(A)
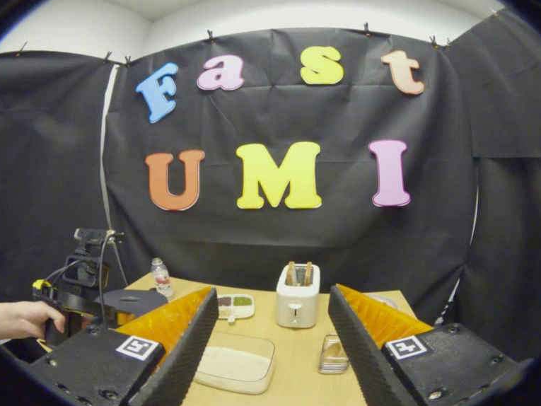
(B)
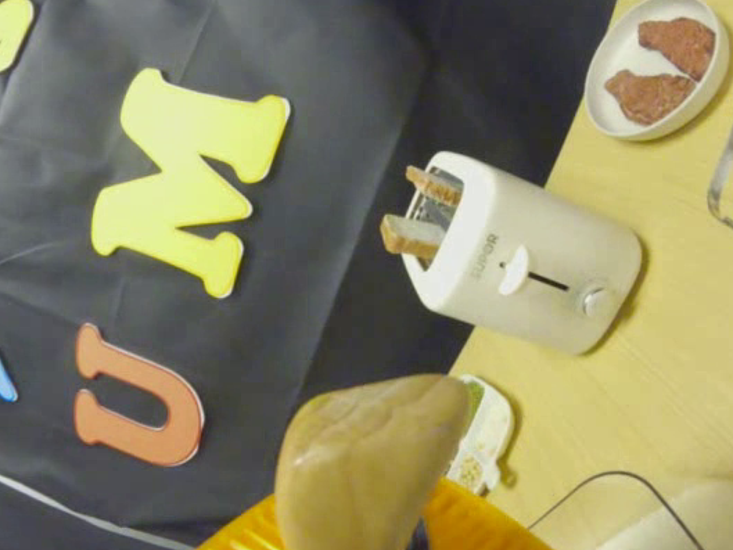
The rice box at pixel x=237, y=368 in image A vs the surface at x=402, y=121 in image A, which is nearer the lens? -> Pretty sure it's the rice box at pixel x=237, y=368 in image A.
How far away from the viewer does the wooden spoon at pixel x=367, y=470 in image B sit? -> It's about 71 millimetres away.
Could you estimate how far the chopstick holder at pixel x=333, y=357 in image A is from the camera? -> About 377 millimetres.
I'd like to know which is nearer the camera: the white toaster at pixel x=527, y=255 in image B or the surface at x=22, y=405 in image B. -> Should be the white toaster at pixel x=527, y=255 in image B.
